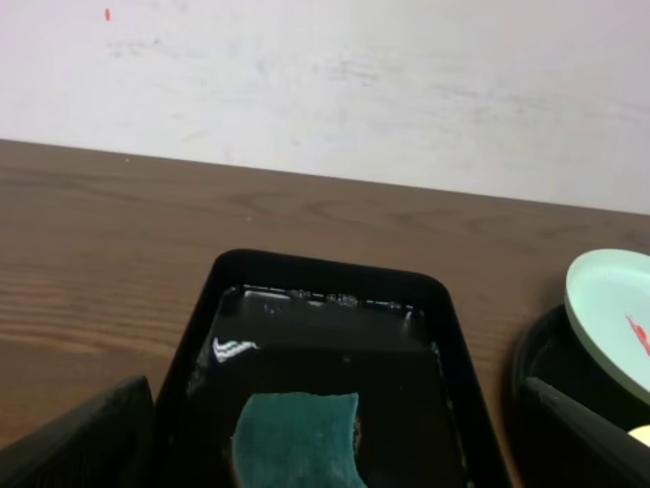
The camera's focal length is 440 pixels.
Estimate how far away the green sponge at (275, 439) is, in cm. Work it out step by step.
Actual size ≈ 7.0 cm
Edge pixels: (232, 439), (354, 439)
Apparent size = 354 - 232 = 122 px
Depth = focal length * actual size / apparent size = 440 * 7.0 / 122 = 25.2 cm
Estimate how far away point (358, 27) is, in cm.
49.6
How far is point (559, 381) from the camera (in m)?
0.330
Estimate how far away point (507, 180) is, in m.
0.619
